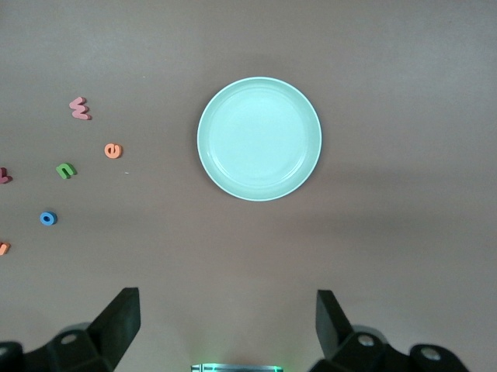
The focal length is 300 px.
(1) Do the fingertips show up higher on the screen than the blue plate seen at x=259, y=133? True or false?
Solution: False.
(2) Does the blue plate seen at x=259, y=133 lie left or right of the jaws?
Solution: Right.
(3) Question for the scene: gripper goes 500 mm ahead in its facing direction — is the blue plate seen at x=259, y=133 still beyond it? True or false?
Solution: False.
